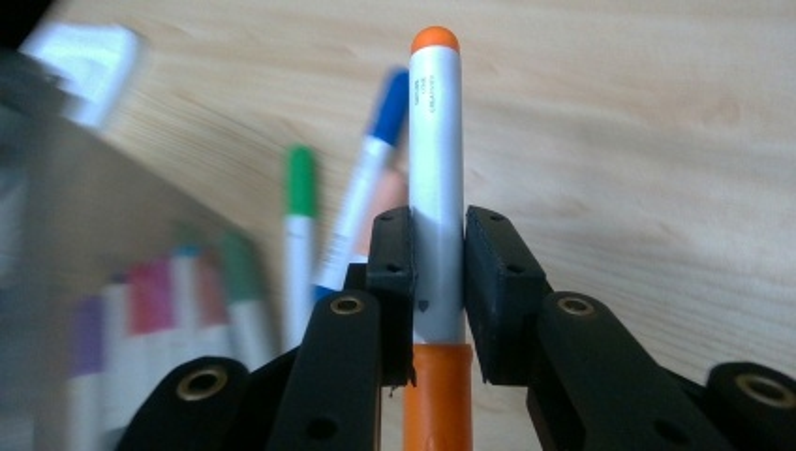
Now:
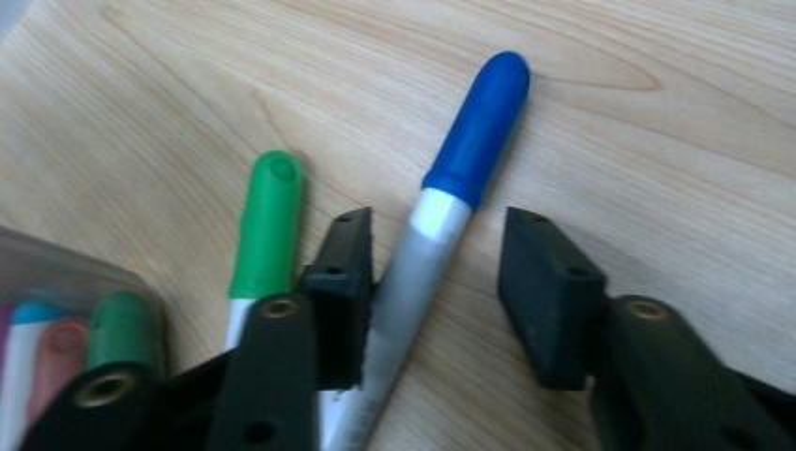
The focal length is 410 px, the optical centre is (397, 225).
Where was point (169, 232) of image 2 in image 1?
[246, 204]
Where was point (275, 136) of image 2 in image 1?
[299, 139]
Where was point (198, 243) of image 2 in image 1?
[265, 205]
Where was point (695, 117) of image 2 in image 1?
[513, 81]
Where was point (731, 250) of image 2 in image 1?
[534, 139]
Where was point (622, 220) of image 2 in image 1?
[484, 138]
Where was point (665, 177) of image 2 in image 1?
[502, 113]
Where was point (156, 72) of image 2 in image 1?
[219, 120]
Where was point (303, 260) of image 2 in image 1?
[326, 198]
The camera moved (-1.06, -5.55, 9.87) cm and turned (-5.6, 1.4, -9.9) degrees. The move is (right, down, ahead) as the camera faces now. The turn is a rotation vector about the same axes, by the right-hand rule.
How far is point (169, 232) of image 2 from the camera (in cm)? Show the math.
Same point in image 1: (246, 204)
Lens distortion: small
Without the rotation = (246, 204) rotated by (5.6, -1.4, 9.9) degrees = (242, 136)
Parallax in y = 136 - 232 = -96 px
Pixels from centre = 136 - 225 = -89 px
Depth = (focal length * move down - pixels from centre * move ahead) / parallax = (410 * (-5.55) - (-89) * 9.87) / (-96) = (-2275.5 - (-878.43)) / (-96) = -1397.07 / (-96) = 14.6 cm
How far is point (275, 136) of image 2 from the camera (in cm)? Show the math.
Same point in image 1: (299, 139)
Lens distortion: small
Without the rotation = (299, 139) rotated by (5.6, -1.4, 9.9) degrees = (306, 79)
Parallax in y = 79 - 136 = -57 px
Pixels from centre = 79 - 225 = -146 px
Depth = (focal length * move down - pixels from centre * move ahead) / parallax = (410 * (-5.55) - (-146) * 9.87) / (-57) = (-2275.5 - (-1441.02)) / (-57) = -834.48 / (-57) = 14.6 cm
